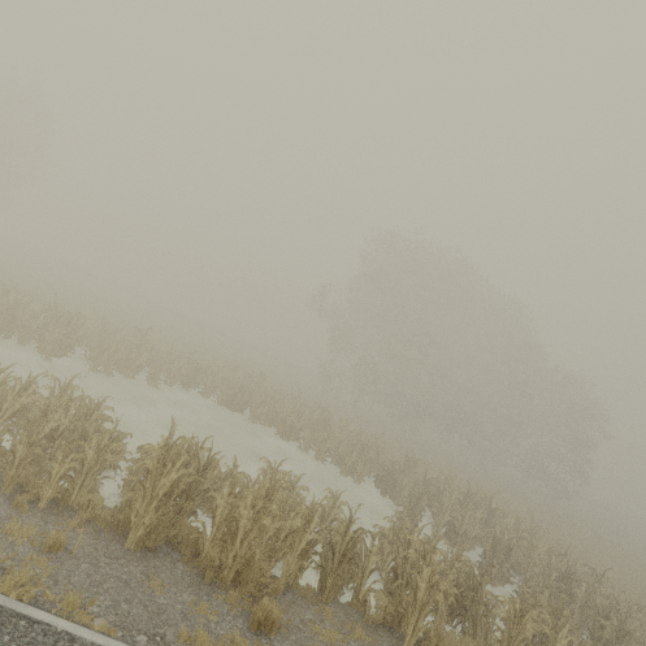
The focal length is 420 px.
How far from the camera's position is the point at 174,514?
27.4ft

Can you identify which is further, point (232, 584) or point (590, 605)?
point (590, 605)

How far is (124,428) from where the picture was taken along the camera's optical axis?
14.8 m

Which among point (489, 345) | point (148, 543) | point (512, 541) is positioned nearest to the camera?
point (148, 543)

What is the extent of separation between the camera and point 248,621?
7.22 metres

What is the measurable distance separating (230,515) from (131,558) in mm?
1749

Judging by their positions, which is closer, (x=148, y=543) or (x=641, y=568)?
(x=148, y=543)

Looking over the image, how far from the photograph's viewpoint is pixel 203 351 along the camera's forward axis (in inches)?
1335

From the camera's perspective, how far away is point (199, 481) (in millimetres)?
8918

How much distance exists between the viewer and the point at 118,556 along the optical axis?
23.9 ft

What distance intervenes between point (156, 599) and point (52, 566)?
1633mm

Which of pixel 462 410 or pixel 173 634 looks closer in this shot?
pixel 173 634

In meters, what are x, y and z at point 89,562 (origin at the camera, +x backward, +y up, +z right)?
(-6.86, -3.79, -3.72)

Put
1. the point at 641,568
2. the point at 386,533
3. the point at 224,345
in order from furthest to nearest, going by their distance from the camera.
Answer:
the point at 224,345, the point at 641,568, the point at 386,533

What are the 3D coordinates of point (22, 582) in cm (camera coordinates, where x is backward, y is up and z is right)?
(-584, -350, -406)

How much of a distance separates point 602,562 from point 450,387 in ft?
62.3

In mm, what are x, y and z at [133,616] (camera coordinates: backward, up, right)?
(-6245, -4195, -2720)

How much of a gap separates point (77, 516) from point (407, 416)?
30680 mm

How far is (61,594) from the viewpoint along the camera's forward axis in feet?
19.2

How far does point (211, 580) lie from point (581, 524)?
34.7m
